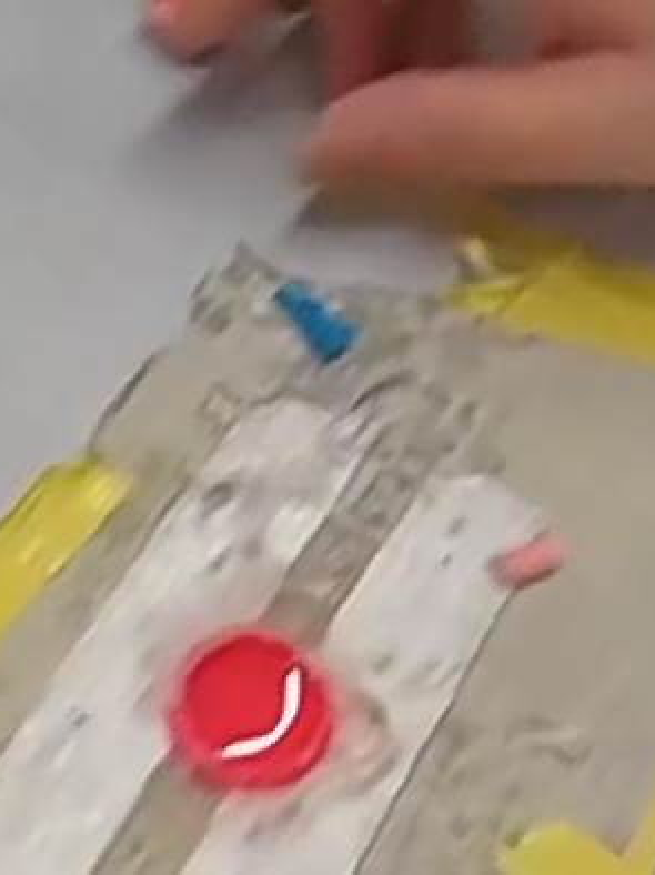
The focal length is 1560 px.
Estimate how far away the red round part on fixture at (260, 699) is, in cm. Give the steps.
Edges: (166, 714), (336, 714)
Physical size ≈ 2.9 cm
Apparent size = 336 - 166 = 170 px
Distance = focal length * physical size / apparent size = 1560 * 2.9 / 170 = 26.6 cm
